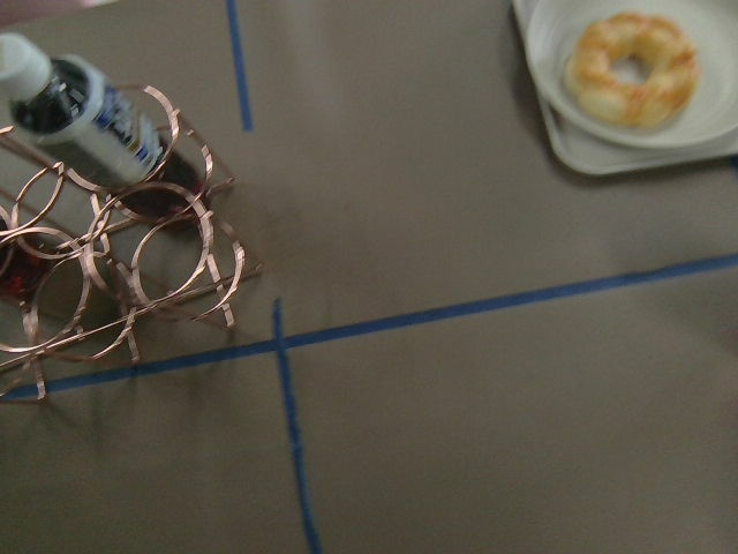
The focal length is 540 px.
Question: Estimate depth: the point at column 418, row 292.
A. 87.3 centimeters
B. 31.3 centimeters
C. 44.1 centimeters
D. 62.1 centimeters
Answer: C

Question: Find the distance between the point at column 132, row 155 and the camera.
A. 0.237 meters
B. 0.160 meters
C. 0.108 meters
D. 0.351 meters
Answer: D

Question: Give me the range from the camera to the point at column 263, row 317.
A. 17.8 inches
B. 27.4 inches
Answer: A

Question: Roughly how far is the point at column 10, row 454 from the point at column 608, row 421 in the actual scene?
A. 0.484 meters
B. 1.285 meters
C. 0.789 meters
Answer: A

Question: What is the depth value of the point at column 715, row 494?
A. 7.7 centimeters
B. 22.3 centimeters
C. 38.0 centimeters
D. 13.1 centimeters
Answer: C

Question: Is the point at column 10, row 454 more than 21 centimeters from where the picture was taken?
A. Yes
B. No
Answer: A

